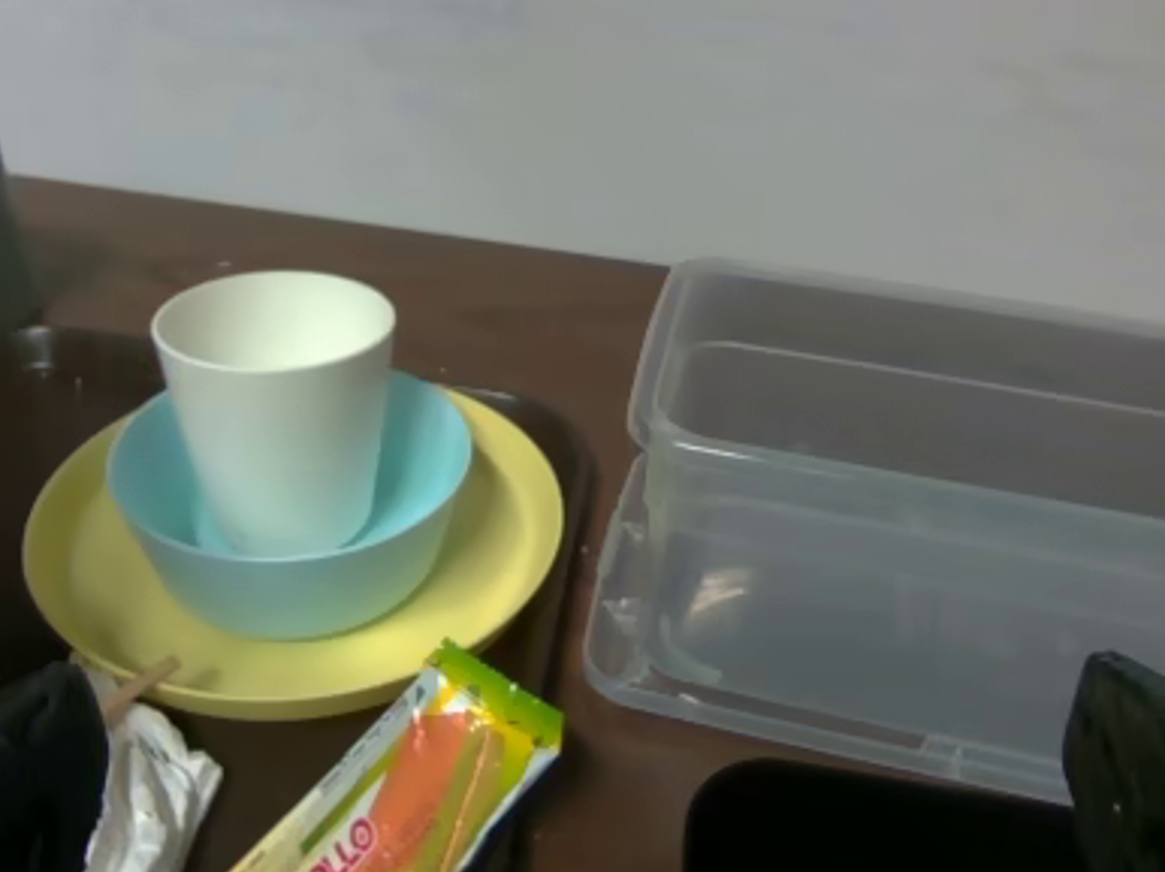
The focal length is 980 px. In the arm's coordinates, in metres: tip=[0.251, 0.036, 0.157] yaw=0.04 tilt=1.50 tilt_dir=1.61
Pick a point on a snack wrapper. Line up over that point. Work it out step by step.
Snack wrapper: at (381, 834)
Spot straight below the gripper: below the image
Gap right in the image: about -0.039 m
Gap up in the image: about 0.096 m
Image right, in the arm's axes = (cos(yaw), sin(yaw)) = (cos(0.04), sin(0.04)) = (0.999, 0.040)
Image up, in the arm's axes = (-sin(yaw), cos(yaw)) = (-0.040, 0.999)
Move = gap right * image right + gap up * image up = -0.039 * (0.999, 0.040) + 0.096 * (-0.040, 0.999) = (-0.043, 0.094) m
New position = tip + move = (0.251, 0.036) + (-0.043, 0.094) = (0.208, 0.130) m
Distance to move = sqrt((-0.043)^2 + 0.094^2) = 0.103 m
Lined up before moving (within 0.02 m)? 0.103 >= 0.02, so no
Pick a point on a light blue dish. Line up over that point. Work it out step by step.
Light blue dish: at (321, 592)
Spot straight below the gripper: below the image
Gap right in the image: about -0.069 m
Gap up in the image: about 0.167 m
Image right, in the arm's axes = (cos(yaw), sin(yaw)) = (cos(0.04), sin(0.04)) = (0.999, 0.040)
Image up, in the arm's axes = (-sin(yaw), cos(yaw)) = (-0.040, 0.999)
Move = gap right * image right + gap up * image up = -0.069 * (0.999, 0.040) + 0.167 * (-0.040, 0.999) = (-0.076, 0.164) m
New position = tip + move = (0.251, 0.036) + (-0.076, 0.164) = (0.175, 0.200) m
Distance to move = sqrt((-0.076)^2 + 0.164^2) = 0.181 m
Lined up before moving (within 0.02 m)? 0.181 >= 0.02, so no
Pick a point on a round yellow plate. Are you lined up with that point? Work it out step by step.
Round yellow plate: at (255, 680)
Spot straight below the gripper: below the image
Gap right in the image: about -0.089 m
Gap up in the image: about 0.153 m
Image right, in the arm's axes = (cos(yaw), sin(yaw)) = (cos(0.04), sin(0.04)) = (0.999, 0.040)
Image up, in the arm's axes = (-sin(yaw), cos(yaw)) = (-0.040, 0.999)
Move = gap right * image right + gap up * image up = -0.089 * (0.999, 0.040) + 0.153 * (-0.040, 0.999) = (-0.095, 0.149) m
New position = tip + move = (0.251, 0.036) + (-0.095, 0.149) = (0.156, 0.185) m
Distance to move = sqrt((-0.095)^2 + 0.149^2) = 0.177 m
Lined up (within 0.02 m)? 0.177 >= 0.02, so no
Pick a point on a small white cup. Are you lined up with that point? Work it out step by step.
Small white cup: at (276, 336)
Spot straight below the gripper: below the image
Gap right in the image: about -0.099 m
Gap up in the image: about 0.243 m
Image right, in the arm's axes = (cos(yaw), sin(yaw)) = (cos(0.04), sin(0.04)) = (0.999, 0.040)
Image up, in the arm's axes = (-sin(yaw), cos(yaw)) = (-0.040, 0.999)
Move = gap right * image right + gap up * image up = -0.099 * (0.999, 0.040) + 0.243 * (-0.040, 0.999) = (-0.109, 0.239) m
New position = tip + move = (0.251, 0.036) + (-0.109, 0.239) = (0.142, 0.275) m
Distance to move = sqrt((-0.109)^2 + 0.239^2) = 0.263 m
Lined up (within 0.02 m)? 0.263 >= 0.02, so no
